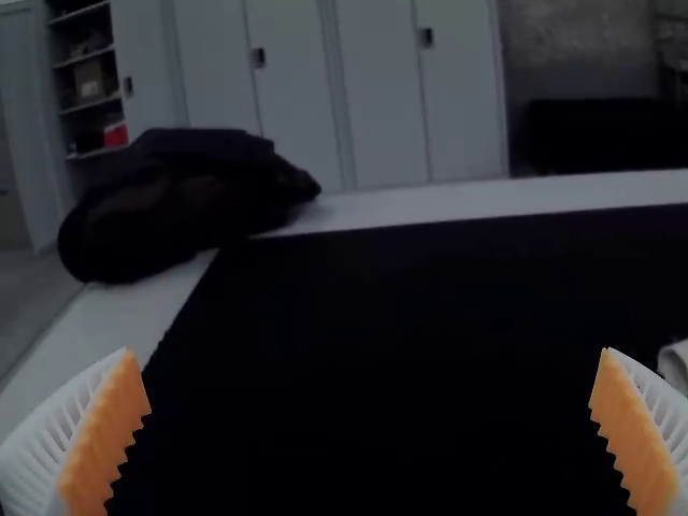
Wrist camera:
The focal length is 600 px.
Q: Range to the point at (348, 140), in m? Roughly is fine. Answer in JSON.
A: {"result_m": 3.5}
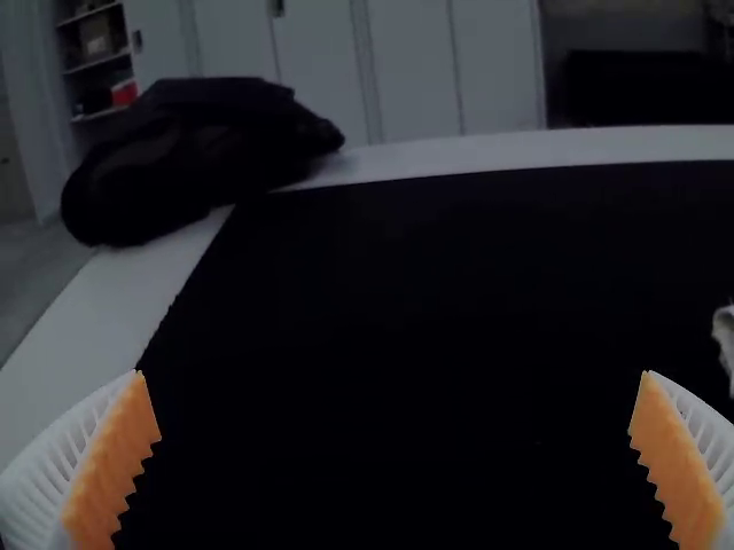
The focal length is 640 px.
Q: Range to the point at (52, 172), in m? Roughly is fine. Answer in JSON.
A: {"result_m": 3.4}
